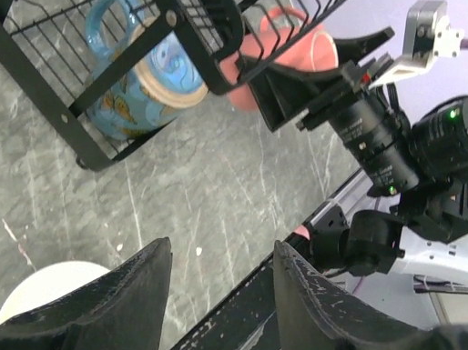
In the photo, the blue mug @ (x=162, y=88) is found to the left of the gripper.
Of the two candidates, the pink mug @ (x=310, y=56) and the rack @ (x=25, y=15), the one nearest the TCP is the pink mug.
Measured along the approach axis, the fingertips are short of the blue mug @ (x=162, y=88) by 21 centimeters.
